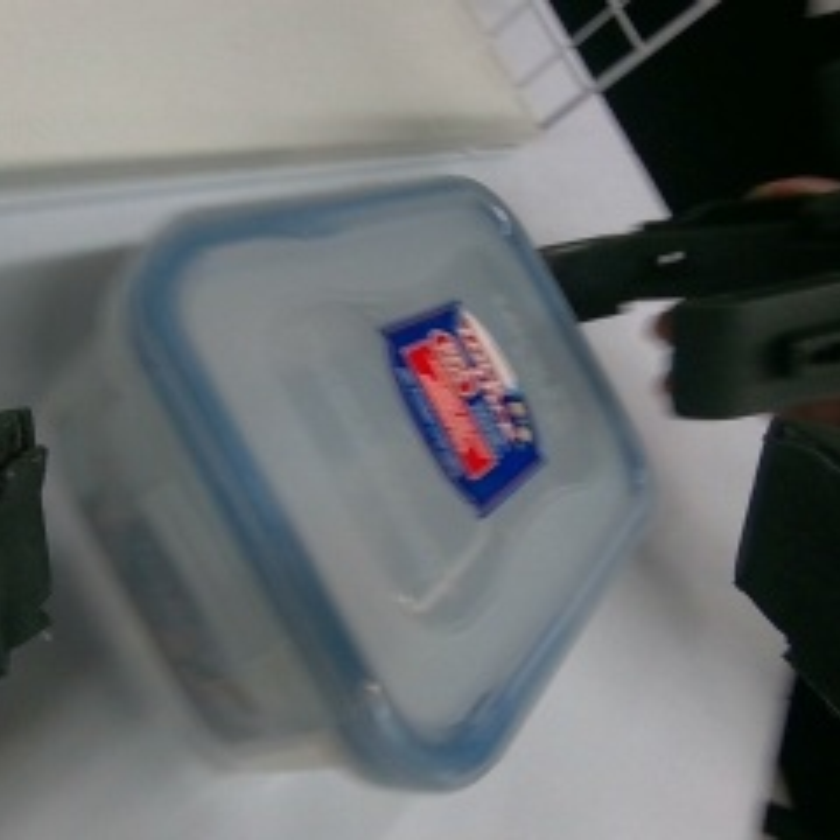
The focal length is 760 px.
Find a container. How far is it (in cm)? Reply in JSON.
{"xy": [365, 474], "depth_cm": 11.3}
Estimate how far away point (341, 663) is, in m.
0.098
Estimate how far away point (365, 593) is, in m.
0.105
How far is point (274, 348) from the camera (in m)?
0.110
